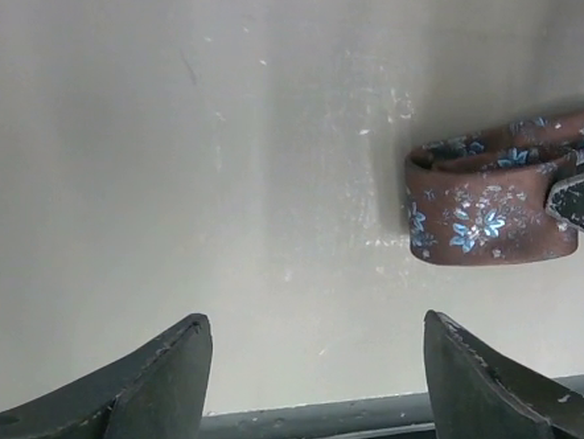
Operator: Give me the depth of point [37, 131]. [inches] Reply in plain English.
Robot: Point [37, 131] sits about 7.9 inches away.
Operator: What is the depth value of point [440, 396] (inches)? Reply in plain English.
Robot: About 4.8 inches.
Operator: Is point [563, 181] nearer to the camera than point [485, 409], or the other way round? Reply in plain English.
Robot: That would be point [485, 409].
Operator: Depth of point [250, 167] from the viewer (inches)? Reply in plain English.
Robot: Around 8.7 inches.
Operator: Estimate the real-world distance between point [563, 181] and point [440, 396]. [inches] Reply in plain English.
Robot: It comes to 4.1 inches.
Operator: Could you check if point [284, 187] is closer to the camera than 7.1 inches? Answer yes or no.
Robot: No.
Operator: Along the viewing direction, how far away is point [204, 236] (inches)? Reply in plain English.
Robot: Roughly 8.9 inches from the viewpoint.
